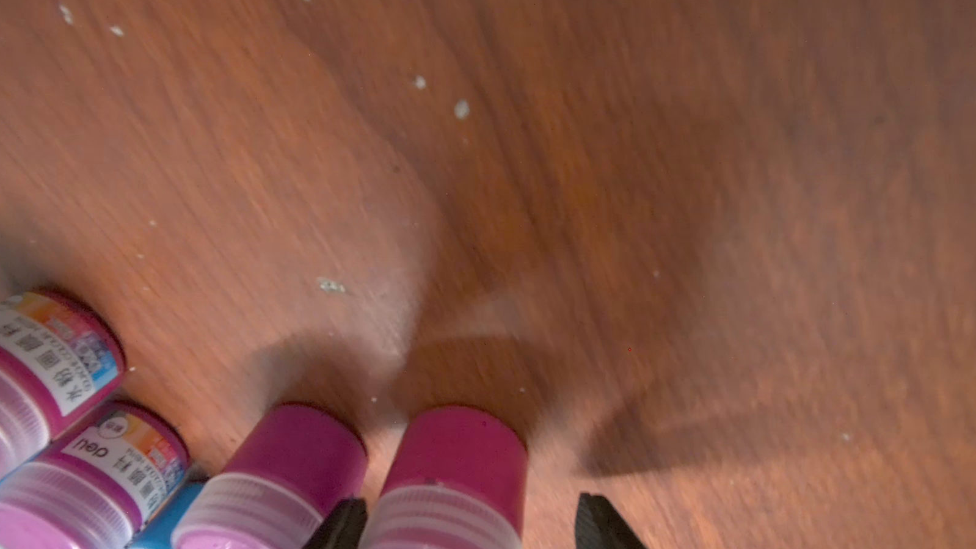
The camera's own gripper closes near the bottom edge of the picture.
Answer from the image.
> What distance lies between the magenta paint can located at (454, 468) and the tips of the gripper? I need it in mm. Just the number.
23
